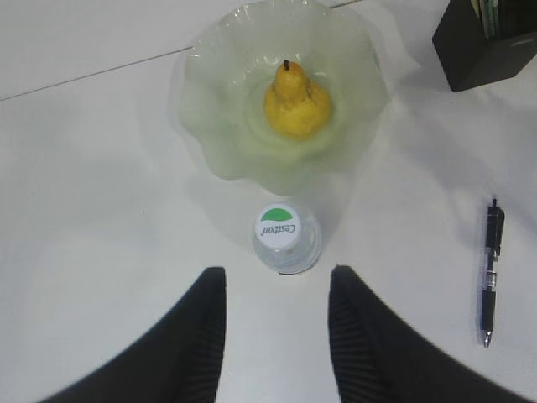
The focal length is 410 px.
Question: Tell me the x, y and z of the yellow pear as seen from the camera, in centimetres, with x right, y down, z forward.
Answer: (2.9, -8.3, 41.5)

